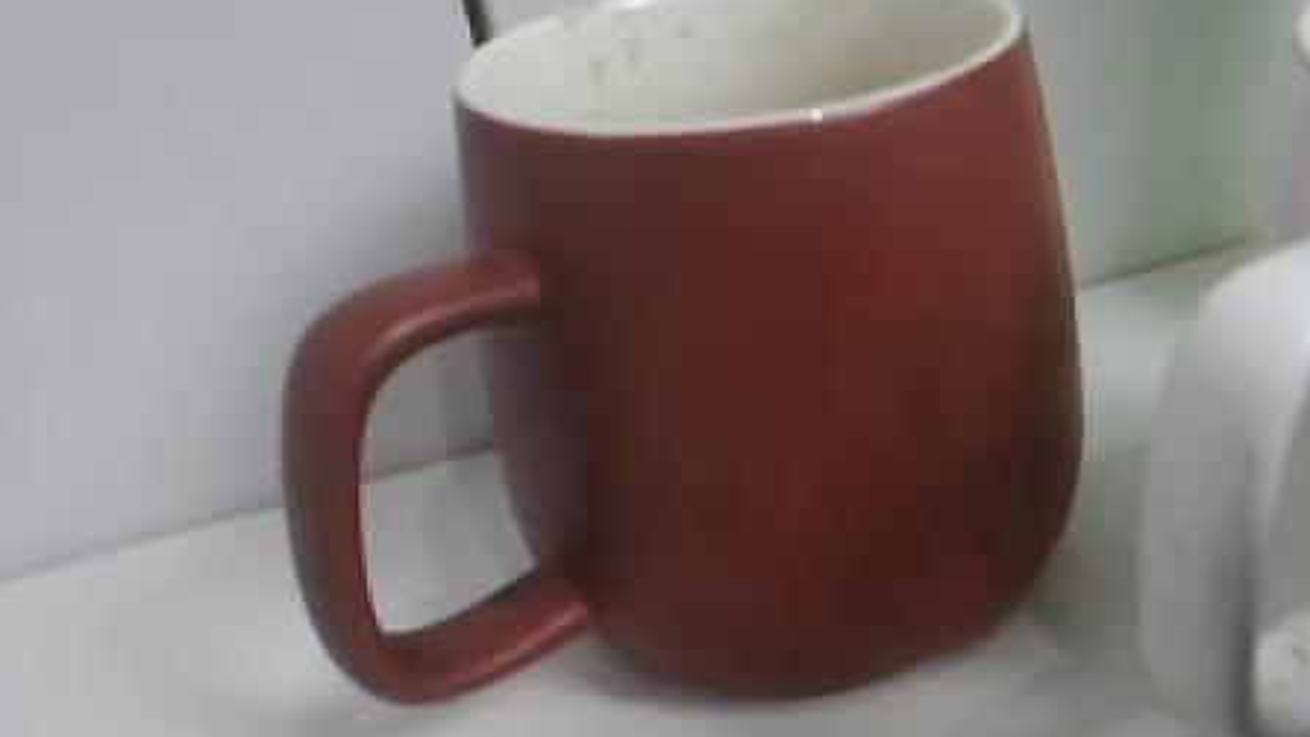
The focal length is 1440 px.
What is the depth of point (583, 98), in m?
0.219
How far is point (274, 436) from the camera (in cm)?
27.3
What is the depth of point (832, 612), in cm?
19.8
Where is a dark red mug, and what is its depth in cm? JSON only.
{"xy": [768, 274], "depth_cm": 17.3}
